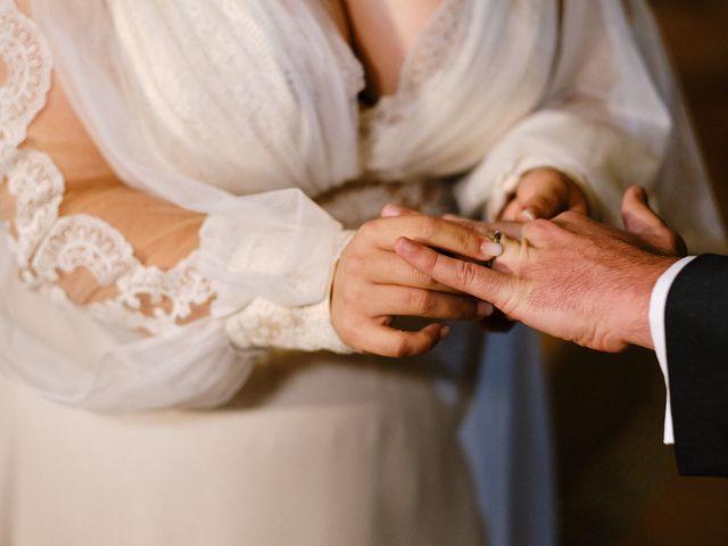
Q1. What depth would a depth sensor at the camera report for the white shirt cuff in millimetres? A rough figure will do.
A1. 851 millimeters

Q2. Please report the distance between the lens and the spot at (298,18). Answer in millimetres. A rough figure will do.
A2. 978 millimeters

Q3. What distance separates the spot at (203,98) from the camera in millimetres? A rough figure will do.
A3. 968 millimeters

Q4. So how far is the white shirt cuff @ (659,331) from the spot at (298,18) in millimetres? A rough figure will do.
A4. 335 millimeters

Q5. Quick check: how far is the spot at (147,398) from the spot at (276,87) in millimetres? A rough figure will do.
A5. 241 millimeters

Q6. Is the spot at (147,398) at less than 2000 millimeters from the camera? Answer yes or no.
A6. yes

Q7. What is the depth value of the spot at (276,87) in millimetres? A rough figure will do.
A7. 977 millimeters

